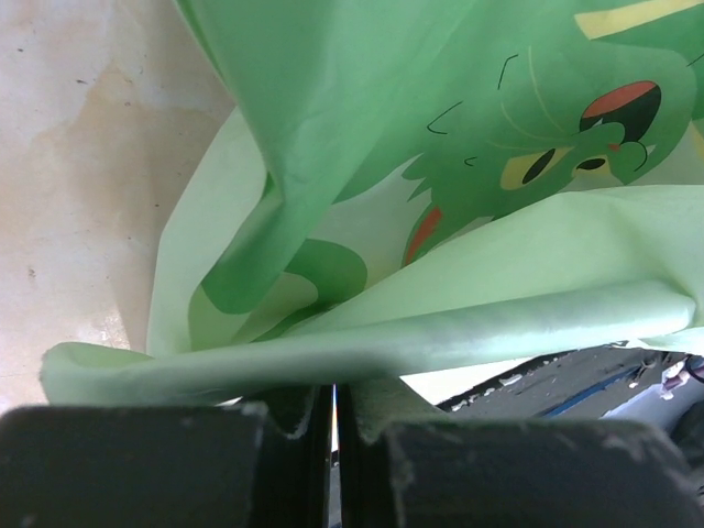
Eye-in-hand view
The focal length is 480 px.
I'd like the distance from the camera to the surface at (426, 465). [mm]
Around 31 mm.
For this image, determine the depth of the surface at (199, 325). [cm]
Roughly 10.7 cm from the viewpoint.
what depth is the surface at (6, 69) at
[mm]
The depth is 78 mm.
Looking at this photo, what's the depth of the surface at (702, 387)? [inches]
Estimated at 22.2 in.
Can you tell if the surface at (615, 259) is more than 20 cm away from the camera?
no
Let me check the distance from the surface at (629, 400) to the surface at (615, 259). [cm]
About 39.4 cm, straight-line.
